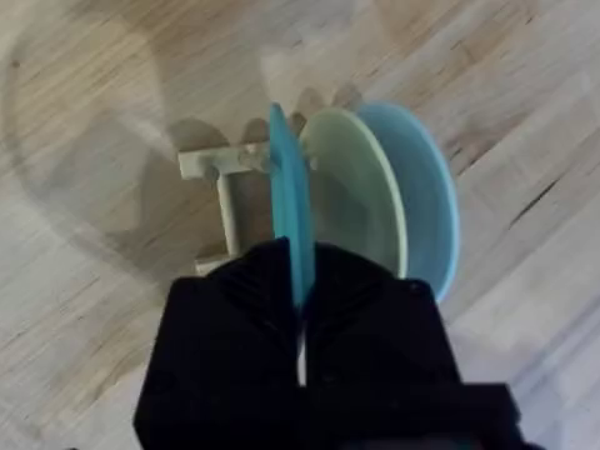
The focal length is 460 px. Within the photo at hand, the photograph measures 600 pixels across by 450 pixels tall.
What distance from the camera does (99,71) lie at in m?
0.255

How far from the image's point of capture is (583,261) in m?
0.375

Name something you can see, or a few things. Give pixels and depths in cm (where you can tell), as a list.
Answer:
- light blue plate [429, 199]
- pale cream plate [351, 194]
- dish rack [228, 218]: 28.8 cm
- turquoise plate [280, 188]

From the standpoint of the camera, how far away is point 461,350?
36.0cm

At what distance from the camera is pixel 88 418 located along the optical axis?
0.292 m

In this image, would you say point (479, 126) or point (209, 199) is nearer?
point (209, 199)

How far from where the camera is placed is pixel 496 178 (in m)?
0.337

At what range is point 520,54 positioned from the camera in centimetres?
32.2

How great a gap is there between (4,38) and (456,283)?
1.076ft

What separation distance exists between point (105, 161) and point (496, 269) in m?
0.288

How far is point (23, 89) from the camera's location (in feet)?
0.809

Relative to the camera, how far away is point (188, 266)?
29.0 centimetres

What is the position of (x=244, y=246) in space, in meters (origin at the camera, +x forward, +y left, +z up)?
(0.295, 0.036, -0.014)

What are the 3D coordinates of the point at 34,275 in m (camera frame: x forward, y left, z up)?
(0.267, 0.156, -0.030)

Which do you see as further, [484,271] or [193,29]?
[484,271]

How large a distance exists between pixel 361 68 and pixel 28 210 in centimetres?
21.9

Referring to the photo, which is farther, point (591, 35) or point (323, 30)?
point (591, 35)

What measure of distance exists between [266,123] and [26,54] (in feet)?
0.447
